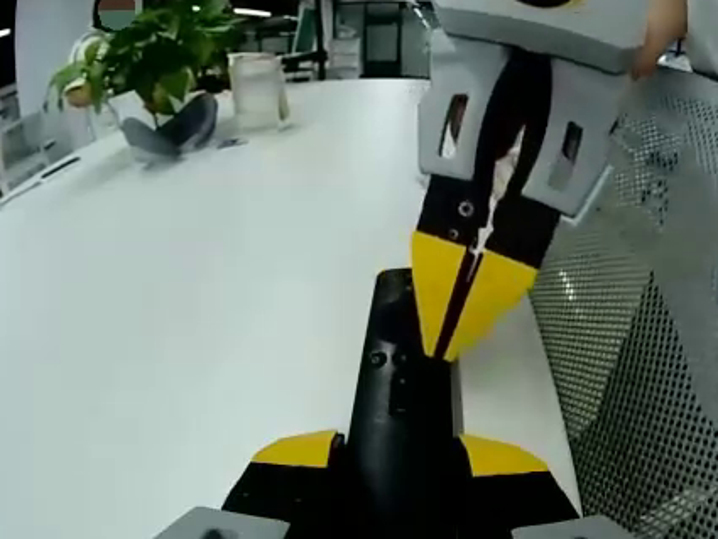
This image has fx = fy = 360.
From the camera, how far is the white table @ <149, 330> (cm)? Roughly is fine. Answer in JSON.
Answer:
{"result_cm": 19}
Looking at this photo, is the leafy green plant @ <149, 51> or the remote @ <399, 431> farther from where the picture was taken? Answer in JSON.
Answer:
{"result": "leafy green plant"}
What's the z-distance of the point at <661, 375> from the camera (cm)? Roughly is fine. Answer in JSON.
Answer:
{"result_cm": 11}
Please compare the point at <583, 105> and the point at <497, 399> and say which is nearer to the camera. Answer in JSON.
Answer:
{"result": "point at <583, 105>"}
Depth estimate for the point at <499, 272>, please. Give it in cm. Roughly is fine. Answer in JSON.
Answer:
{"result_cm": 12}
